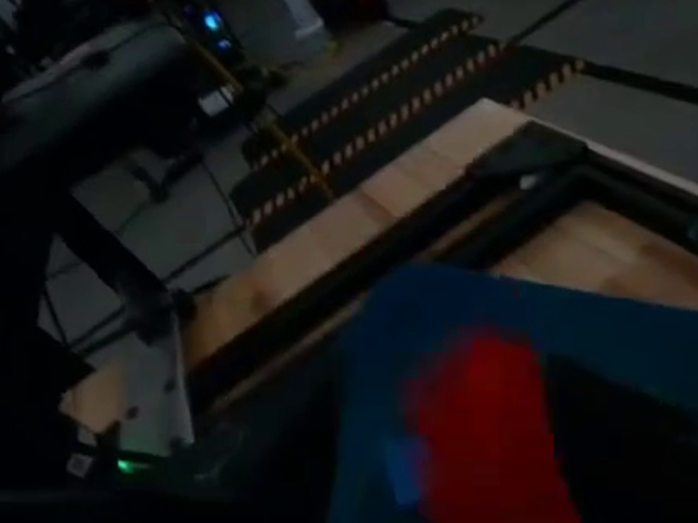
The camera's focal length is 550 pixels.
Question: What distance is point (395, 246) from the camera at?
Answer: Maybe 14.4 in.

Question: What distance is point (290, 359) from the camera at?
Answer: Maybe 13.5 in.

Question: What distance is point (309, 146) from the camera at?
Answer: Maybe 107.0 in.

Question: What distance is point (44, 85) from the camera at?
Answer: Maybe 29.7 in.

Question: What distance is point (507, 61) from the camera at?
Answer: Maybe 92.9 in.

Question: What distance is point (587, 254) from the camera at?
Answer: Maybe 11.8 in.

